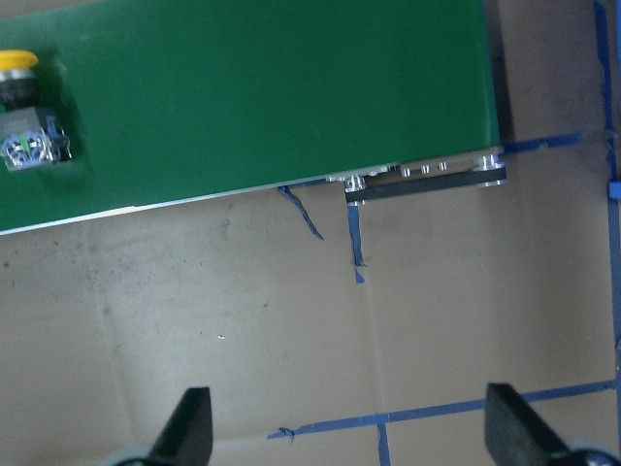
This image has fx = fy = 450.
Which way and how far, horizontally and vertically, to line the fingers up with the yellow button at (12, 58) (centimeters)? Use a full sentence.
Lining the jaws up with the yellow button at (12, 58) requires a translation of 22.4 centimetres to the left and 16.2 centimetres up.
What forward advance puts the fingertips level with the yellow button at (12, 58) (centimeters)? Use a full sentence.
The gripper's remaining advance to be level with the yellow button at (12, 58) is 17.3 centimetres.
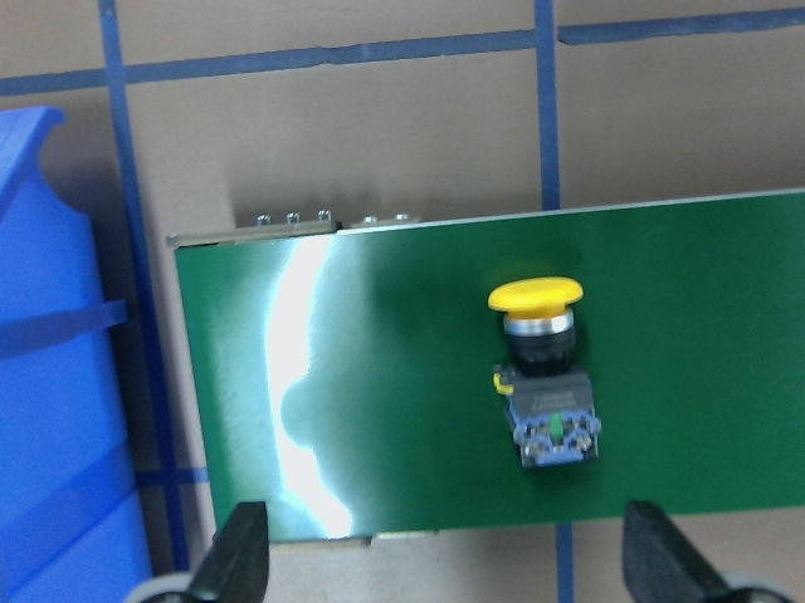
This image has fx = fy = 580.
Which way and how far, horizontally and vertically, to line the fingers up with the yellow button at (532, 298) (centimeters)? Use a full sentence.
Lining the jaws up with the yellow button at (532, 298) requires a translation of 4.3 centimetres to the right and 4.8 centimetres up.
What forward advance puts the fingertips level with the yellow button at (532, 298) (centimeters)? Use a full sentence.
The gripper's remaining advance to be level with the yellow button at (532, 298) is 10.5 centimetres.
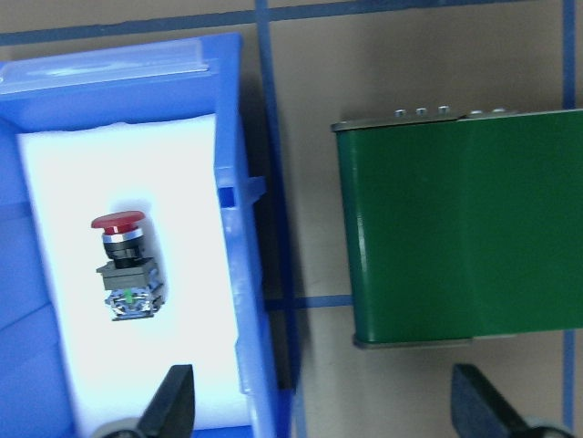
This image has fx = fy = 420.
Which way and how far, horizontally and vertically, to line the fingers up with the red button at (120, 223) (centimeters)? Use a full sentence.
Lining the jaws up with the red button at (120, 223) requires a translation of 13.6 centimetres to the left and 4.0 centimetres up.
What forward advance puts the fingertips level with the red button at (120, 223) (centimeters)? Use a full sentence.
The gripper's remaining advance to be level with the red button at (120, 223) is 14.3 centimetres.
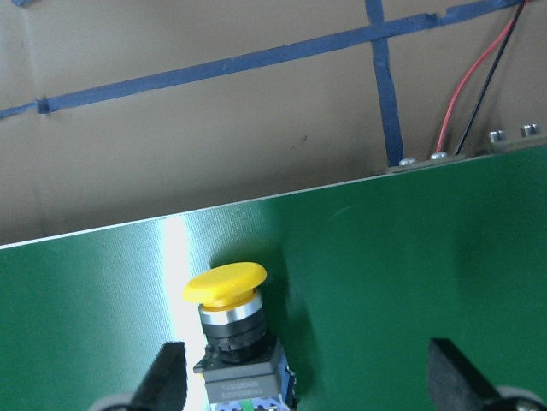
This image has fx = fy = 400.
Which way and how far, horizontally and vertically, to line the fingers up with the yellow button at (225, 287) (centimeters)? Use a full sentence.
Lining the jaws up with the yellow button at (225, 287) requires a translation of 3.4 centimetres to the left and 2.0 centimetres up.
What forward advance puts the fingertips level with the yellow button at (225, 287) (centimeters)? Use a full sentence.
The gripper's remaining advance to be level with the yellow button at (225, 287) is 1.7 centimetres.
